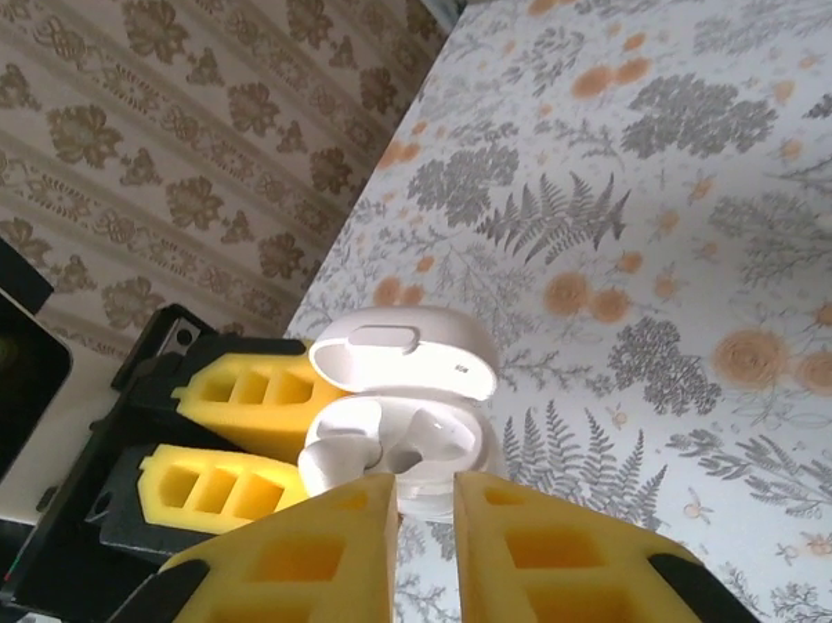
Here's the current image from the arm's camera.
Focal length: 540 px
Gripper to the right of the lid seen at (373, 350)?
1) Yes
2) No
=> 1
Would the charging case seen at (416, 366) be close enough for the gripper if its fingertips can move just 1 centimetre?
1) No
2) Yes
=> 1
